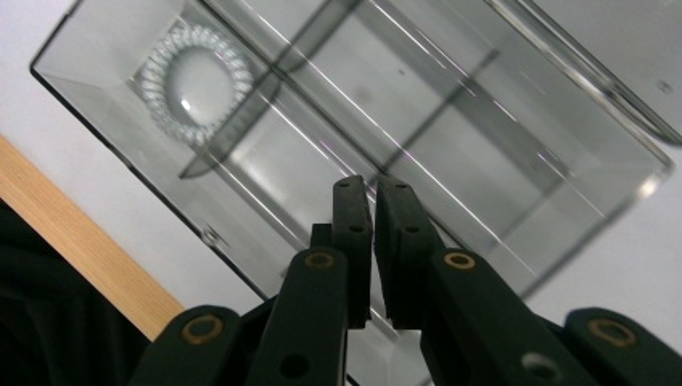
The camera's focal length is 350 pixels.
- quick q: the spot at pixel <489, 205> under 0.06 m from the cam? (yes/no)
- no
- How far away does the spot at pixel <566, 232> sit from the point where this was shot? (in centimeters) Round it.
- ~12 cm
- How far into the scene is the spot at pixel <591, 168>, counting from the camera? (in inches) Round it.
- ~6 in
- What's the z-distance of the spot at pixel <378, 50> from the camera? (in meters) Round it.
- ~0.15 m
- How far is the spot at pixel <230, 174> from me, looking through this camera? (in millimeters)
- ~167 mm
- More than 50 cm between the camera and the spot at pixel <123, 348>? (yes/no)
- no
